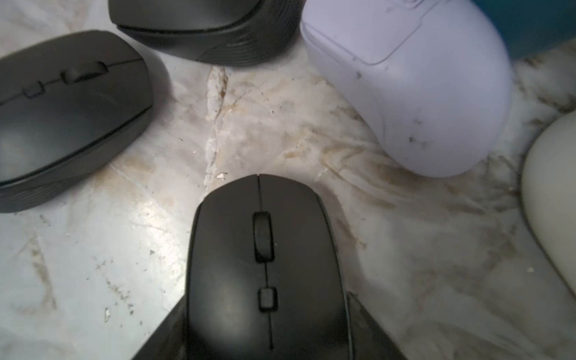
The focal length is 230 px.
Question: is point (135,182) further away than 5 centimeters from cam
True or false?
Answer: true

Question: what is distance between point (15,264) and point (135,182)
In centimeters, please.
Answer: 6.8

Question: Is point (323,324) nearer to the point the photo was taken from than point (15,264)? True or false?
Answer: true

